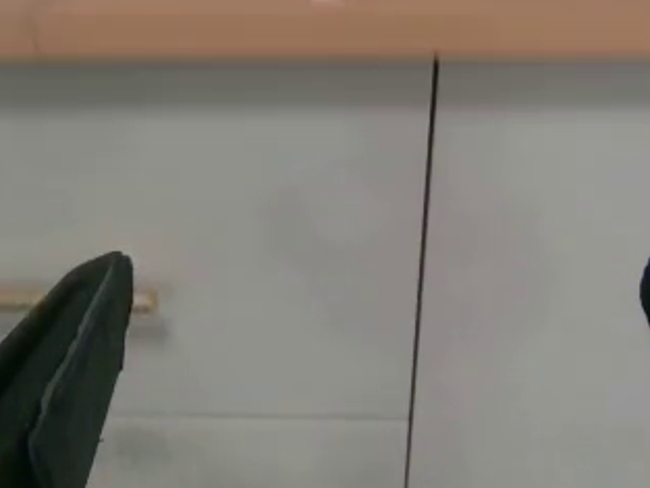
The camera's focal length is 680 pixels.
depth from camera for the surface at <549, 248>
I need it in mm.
351 millimeters

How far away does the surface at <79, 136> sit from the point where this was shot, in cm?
31.0 centimeters

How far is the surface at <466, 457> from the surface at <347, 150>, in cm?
24.5 centimeters

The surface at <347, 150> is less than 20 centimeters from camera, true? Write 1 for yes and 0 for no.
0

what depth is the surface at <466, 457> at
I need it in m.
0.449 meters

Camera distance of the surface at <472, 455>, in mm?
447 millimeters

